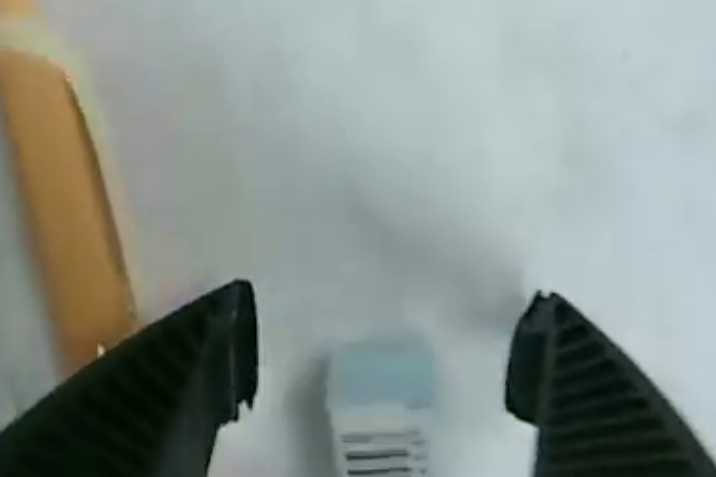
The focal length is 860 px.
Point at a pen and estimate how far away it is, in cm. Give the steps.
Pixel: (62, 190)
Endpoints: (7, 154), (102, 132)
Span in pixels = sqrt((102 - 7)^2 + (154 - 132)^2) = 98 px
Actual span: about 1.5 cm
Depth = focal length * actual span / span in pixels = 860 * 1.5 / 98 = 13.2 cm
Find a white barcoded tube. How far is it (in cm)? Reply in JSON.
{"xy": [381, 476], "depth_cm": 14.0}
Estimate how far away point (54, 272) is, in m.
0.134
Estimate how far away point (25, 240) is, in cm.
13.4
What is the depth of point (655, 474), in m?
0.093
